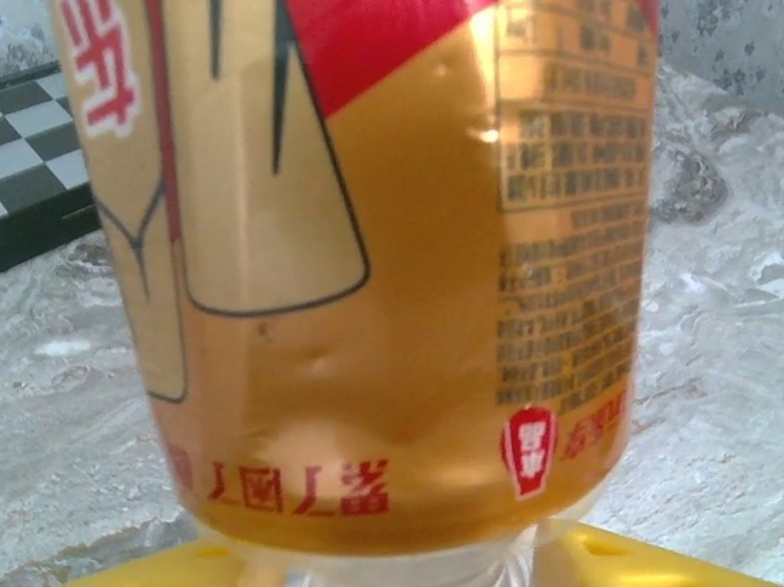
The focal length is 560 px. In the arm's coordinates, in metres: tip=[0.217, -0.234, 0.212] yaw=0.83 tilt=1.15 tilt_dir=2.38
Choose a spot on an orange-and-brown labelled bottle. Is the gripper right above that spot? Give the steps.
Orange-and-brown labelled bottle: at (374, 207)
Spot straight below the gripper: (406, 553)
Gap right in the picture ≈ -0.007 m
Gap up in the picture ≈ 0.010 m
Picture right, in the arm's axes = (cos(yaw), sin(yaw)) = (cos(0.83), sin(0.83)) = (0.675, 0.738)
Picture up, in the arm's axes = (-sin(yaw), cos(yaw)) = (-0.738, 0.675)
Move = gap right * picture right + gap up * picture up = -0.007 * (0.675, 0.738) + 0.010 * (-0.738, 0.675) = (-0.012, 0.002) m
Target = tip + move = (0.217, -0.234) + (-0.012, 0.002) = (0.205, -0.232) m
Length of the move = sqrt((-0.012)^2 + 0.002^2) = 0.012 m
Lined up (within 0.02 m)? 0.012 < 0.02, so yes
